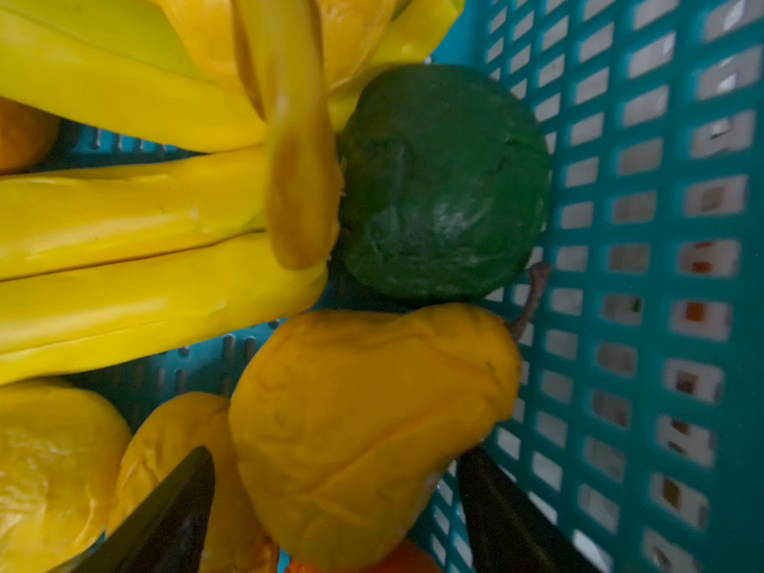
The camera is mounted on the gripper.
Tell me the distance from the camera to the yellow fruit located at (365, 397). Measure in cm.
Answer:
roughly 8.5cm
Tell me the distance from the camera to the blue basket located at (654, 42). Measure in cm.
Answer:
roughly 7.4cm
is the yellow fruit located at (365, 397) over 10cm wide
(yes/no)
Answer:
no
